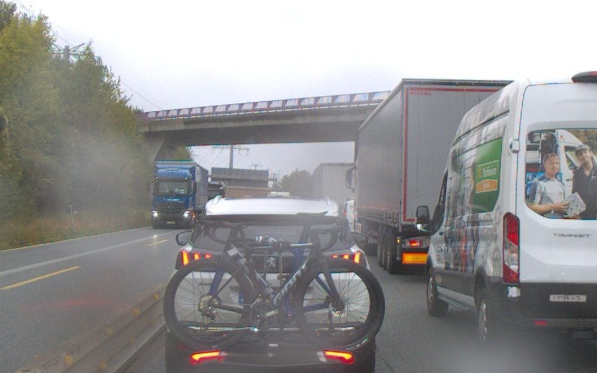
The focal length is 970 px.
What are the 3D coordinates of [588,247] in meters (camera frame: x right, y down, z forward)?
(2.70, 0.54, 8.94)

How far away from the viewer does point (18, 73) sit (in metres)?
54.0

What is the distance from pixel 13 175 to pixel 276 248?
116 feet

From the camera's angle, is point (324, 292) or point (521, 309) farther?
point (521, 309)

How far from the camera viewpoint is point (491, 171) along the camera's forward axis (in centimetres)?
1011

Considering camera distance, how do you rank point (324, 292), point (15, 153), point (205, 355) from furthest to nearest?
point (15, 153), point (324, 292), point (205, 355)

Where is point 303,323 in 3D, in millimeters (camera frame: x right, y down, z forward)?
(35, 967, 7125)

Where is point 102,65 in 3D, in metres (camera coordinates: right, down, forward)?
(-13.34, -7.83, 66.19)

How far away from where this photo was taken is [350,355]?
7.09 metres

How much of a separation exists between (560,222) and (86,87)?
59613 mm

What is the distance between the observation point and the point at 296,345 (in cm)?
705

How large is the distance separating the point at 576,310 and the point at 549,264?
471mm

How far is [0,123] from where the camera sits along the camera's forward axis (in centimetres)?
3827

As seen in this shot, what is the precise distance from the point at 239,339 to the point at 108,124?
6787cm

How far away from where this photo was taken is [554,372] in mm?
8872

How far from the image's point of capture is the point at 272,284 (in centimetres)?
731

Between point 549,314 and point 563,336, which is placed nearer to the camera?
point 549,314

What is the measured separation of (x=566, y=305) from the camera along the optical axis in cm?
897

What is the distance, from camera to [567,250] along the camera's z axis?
29.3 ft

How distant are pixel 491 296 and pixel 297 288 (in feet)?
9.46

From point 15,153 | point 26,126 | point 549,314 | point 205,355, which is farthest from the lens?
point 26,126

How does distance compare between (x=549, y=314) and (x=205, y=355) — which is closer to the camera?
(x=205, y=355)

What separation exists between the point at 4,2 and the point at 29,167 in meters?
31.1
